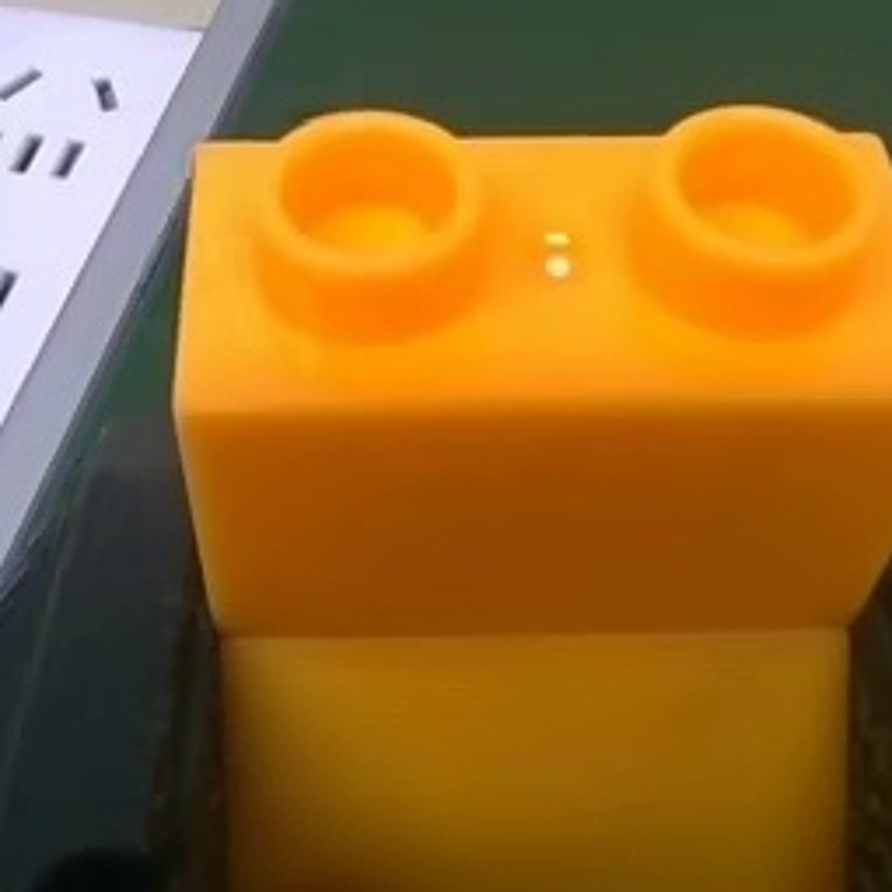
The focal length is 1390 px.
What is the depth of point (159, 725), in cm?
6.1
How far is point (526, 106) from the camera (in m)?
0.141
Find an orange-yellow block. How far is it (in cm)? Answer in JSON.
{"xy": [515, 386], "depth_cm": 6.2}
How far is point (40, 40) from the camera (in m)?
0.225
